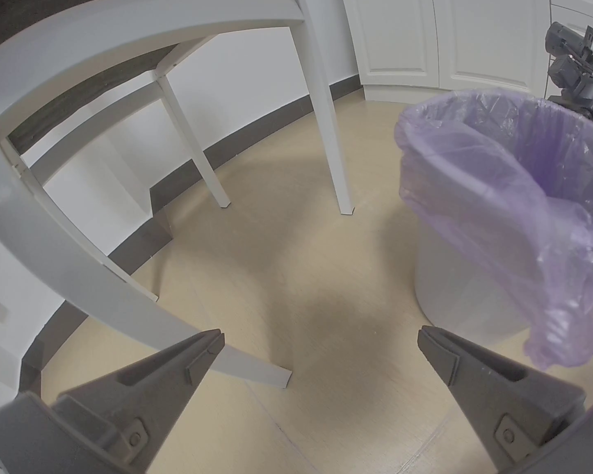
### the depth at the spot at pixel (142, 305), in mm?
100

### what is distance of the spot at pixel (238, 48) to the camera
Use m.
0.666

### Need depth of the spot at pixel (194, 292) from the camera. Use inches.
16.9

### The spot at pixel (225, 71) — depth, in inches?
27.3

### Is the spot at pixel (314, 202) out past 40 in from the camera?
Nope

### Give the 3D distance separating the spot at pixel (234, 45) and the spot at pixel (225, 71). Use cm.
11.9

